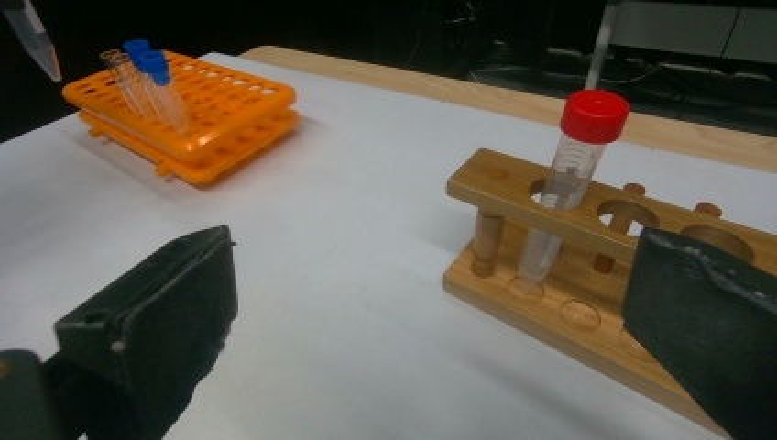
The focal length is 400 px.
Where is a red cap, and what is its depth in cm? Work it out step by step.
Position in the image: (594, 114)
Endpoints: (565, 109), (624, 123)
Size in the image = sqrt((624 - 565)^2 + (123 - 109)^2) = 61 px
Actual size: about 2.0 cm
Distance = focal length * actual size / size in the image = 400 * 2.0 / 61 = 13.1 cm
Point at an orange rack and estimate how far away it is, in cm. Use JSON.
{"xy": [240, 114], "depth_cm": 34.2}
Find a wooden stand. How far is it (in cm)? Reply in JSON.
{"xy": [567, 314], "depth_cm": 20.9}
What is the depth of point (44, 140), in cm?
44.0
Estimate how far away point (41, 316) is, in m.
0.257
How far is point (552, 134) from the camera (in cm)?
36.3
